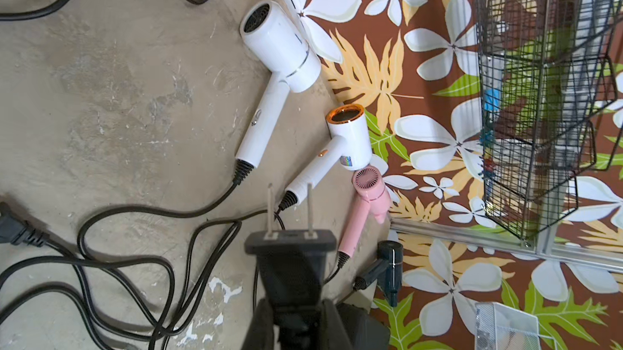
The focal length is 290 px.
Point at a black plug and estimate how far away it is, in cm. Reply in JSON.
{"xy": [2, 228], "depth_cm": 20.4}
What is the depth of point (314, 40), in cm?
57.1
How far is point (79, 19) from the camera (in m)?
0.250
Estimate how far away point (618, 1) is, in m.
0.324
